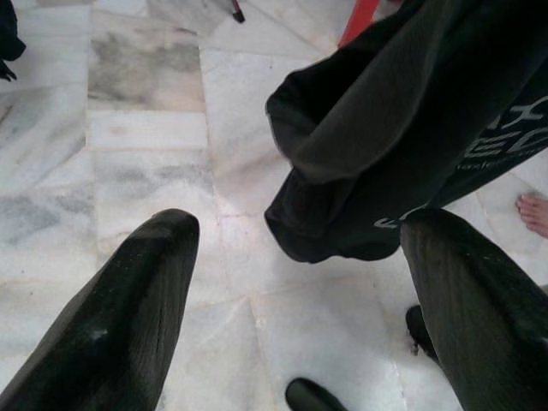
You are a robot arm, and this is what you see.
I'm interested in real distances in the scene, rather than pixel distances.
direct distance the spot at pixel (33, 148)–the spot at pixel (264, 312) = 0.68 m.
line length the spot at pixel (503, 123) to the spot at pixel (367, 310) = 0.55 m.
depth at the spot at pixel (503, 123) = 0.25 m.
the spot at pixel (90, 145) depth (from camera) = 0.84 m.
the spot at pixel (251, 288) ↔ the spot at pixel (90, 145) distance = 0.52 m.
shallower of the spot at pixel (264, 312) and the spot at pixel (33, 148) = The spot at pixel (264, 312).
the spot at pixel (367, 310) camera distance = 0.71 m.
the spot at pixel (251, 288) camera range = 0.74 m.
